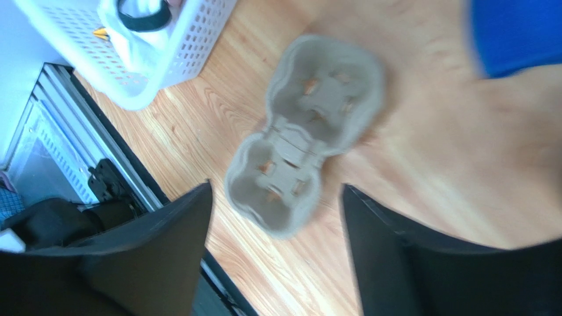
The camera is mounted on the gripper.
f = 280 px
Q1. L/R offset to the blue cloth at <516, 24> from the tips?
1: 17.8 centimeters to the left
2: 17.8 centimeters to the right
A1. 2

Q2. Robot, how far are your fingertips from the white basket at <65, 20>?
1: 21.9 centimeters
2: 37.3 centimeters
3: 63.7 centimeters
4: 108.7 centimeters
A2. 2

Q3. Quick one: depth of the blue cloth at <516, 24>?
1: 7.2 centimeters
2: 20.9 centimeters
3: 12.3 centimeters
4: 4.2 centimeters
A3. 2

